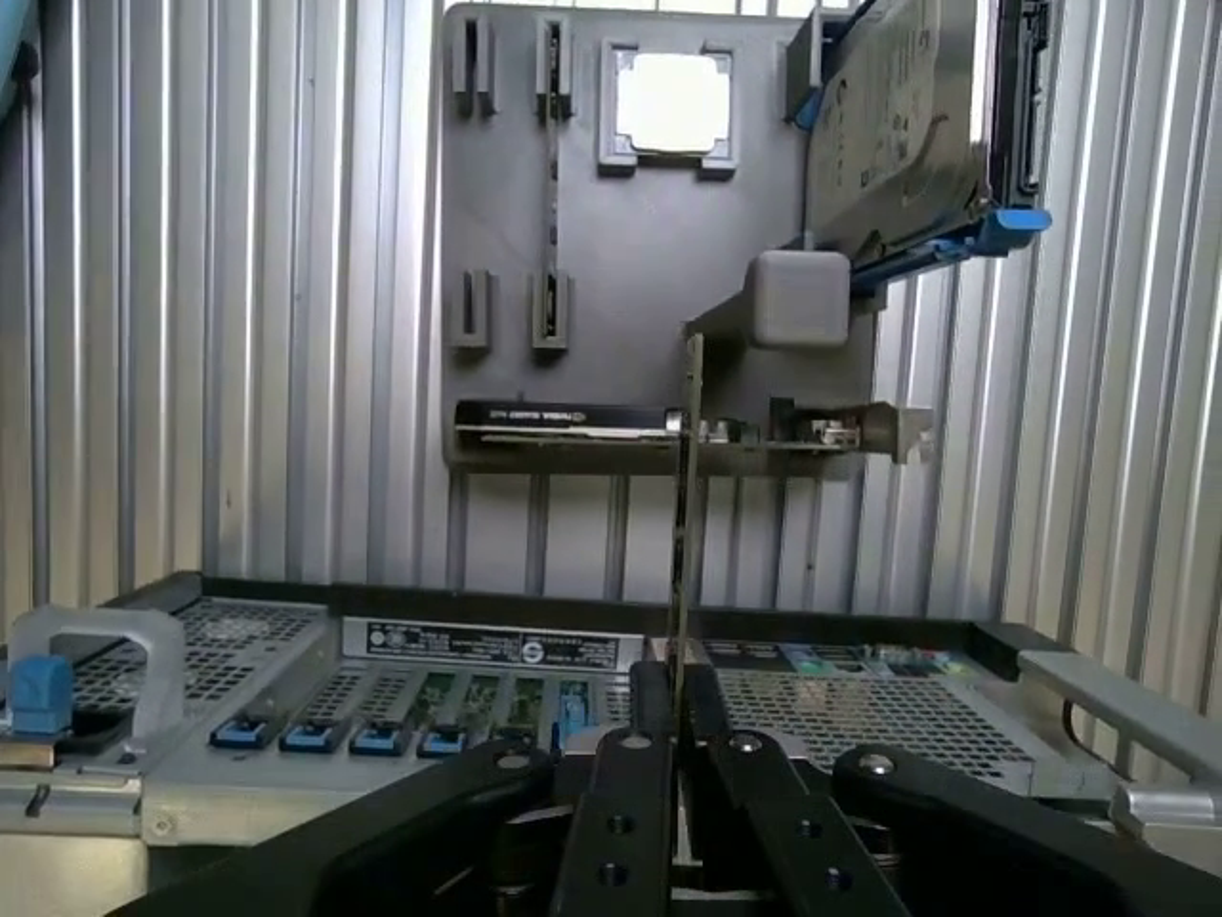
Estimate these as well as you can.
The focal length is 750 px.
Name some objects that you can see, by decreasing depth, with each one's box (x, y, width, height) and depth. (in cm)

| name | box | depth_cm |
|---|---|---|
| grey metal mounting panel | [439, 4, 435, 470] | 35.5 |
| hard disk drive | [806, 0, 244, 269] | 24.0 |
| metal server chassis | [0, 573, 1222, 340] | 20.2 |

